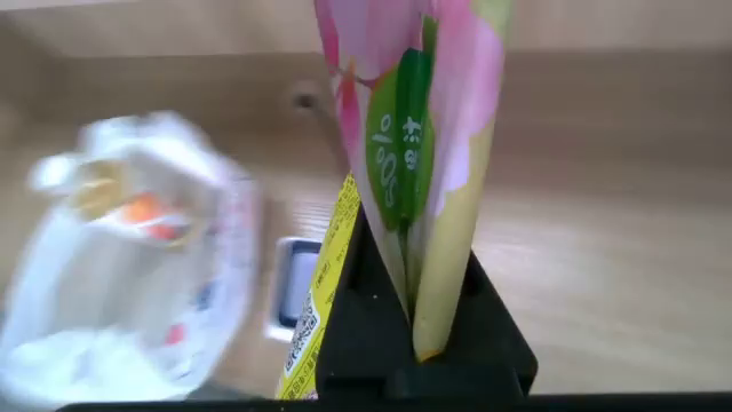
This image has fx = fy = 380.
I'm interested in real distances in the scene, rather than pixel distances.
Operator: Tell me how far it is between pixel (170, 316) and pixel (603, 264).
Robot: 50.3 cm.
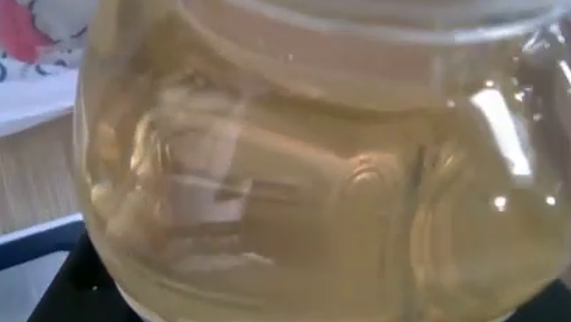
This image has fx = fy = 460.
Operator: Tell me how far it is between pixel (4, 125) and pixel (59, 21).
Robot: 13.9 cm.
